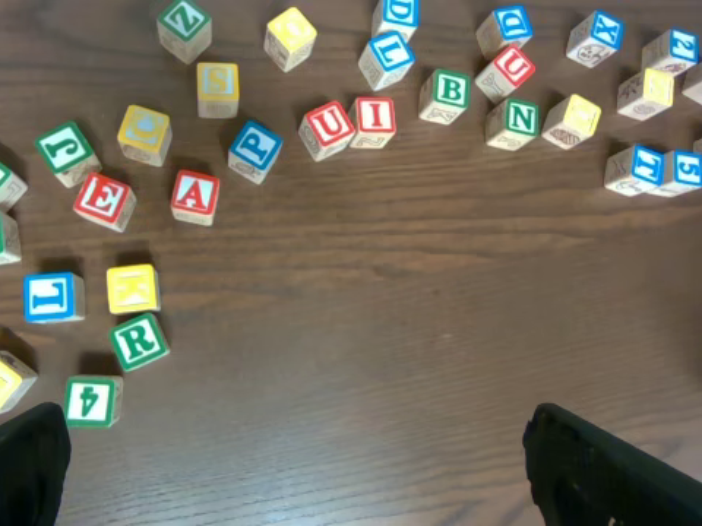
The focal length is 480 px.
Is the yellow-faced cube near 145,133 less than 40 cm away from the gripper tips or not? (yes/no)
Yes

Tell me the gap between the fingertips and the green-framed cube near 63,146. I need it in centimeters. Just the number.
30.1

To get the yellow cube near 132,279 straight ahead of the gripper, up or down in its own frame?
down

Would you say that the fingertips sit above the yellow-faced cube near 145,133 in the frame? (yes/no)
No

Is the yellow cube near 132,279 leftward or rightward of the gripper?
left

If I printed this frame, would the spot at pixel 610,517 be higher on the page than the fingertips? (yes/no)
No

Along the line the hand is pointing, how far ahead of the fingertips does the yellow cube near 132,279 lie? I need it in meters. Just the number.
0.210

